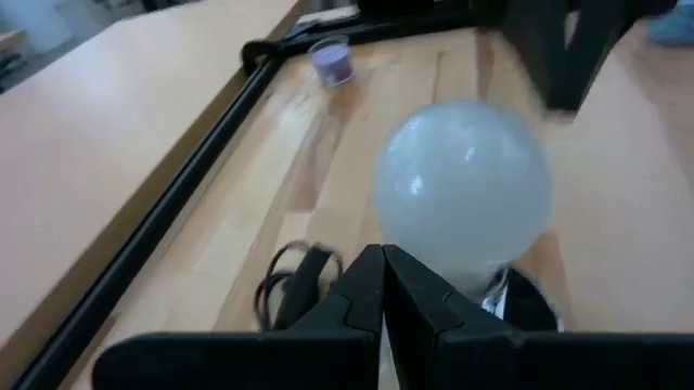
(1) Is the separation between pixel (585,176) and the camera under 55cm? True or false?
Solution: True.
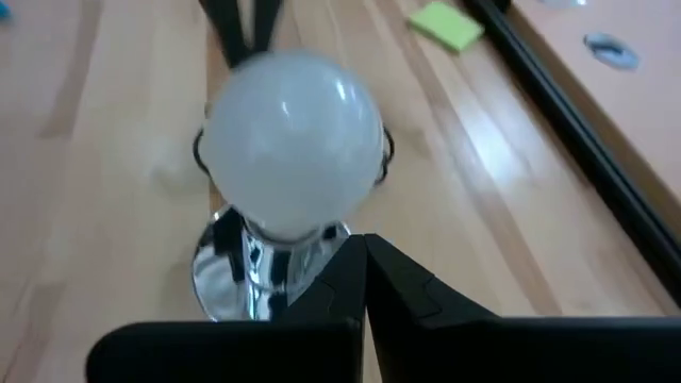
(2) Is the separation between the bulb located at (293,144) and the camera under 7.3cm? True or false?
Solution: False.
